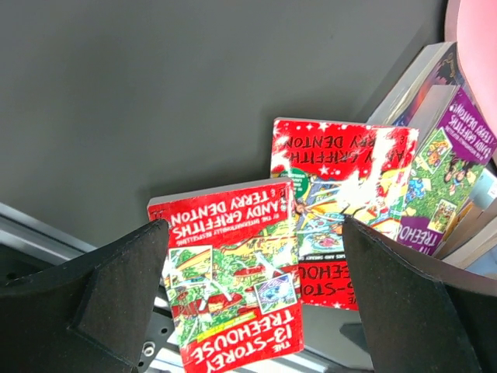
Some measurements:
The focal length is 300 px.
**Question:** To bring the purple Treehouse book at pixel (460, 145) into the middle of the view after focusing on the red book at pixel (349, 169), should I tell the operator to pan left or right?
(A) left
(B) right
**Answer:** B

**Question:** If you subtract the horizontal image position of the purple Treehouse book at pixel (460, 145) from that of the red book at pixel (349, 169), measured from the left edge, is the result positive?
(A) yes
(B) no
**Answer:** B

